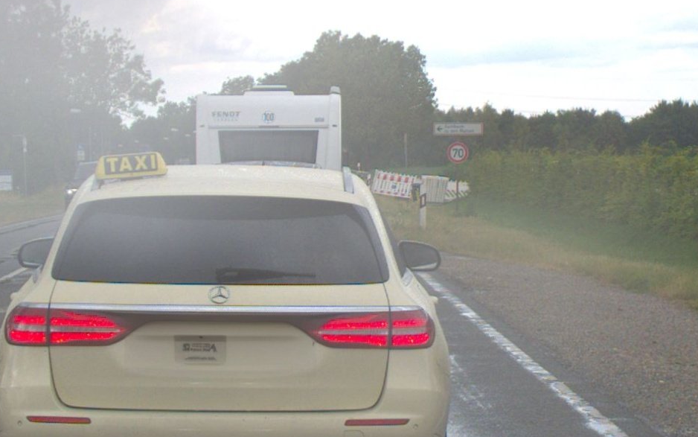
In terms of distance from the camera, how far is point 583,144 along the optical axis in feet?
231

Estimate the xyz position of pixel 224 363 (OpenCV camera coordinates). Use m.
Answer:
(-0.46, 0.53, 9.34)

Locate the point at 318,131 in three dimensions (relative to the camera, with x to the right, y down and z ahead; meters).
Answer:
(-0.48, -1.33, 39.45)

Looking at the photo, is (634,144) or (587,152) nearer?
(634,144)

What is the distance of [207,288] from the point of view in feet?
30.5

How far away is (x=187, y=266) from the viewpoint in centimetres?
940

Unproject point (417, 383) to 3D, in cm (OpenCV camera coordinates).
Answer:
(25, 60, 940)

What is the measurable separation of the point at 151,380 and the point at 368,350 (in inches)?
31.8

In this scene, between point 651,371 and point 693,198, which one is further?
point 693,198

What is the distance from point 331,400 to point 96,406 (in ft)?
2.83

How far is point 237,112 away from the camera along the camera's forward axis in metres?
39.5

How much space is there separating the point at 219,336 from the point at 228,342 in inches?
3.9

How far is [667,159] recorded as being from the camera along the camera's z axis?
53455mm

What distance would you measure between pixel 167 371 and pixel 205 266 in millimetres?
414

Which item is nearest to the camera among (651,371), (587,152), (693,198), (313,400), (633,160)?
(313,400)

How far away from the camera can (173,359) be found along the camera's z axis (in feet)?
30.8

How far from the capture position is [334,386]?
9366 millimetres

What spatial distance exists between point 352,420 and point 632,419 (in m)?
5.76

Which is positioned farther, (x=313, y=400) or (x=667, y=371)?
(x=667, y=371)

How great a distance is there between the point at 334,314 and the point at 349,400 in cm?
32

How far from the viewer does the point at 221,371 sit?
30.7 ft

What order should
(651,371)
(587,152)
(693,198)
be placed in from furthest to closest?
(587,152)
(693,198)
(651,371)

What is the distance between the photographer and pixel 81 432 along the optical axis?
30.5 ft
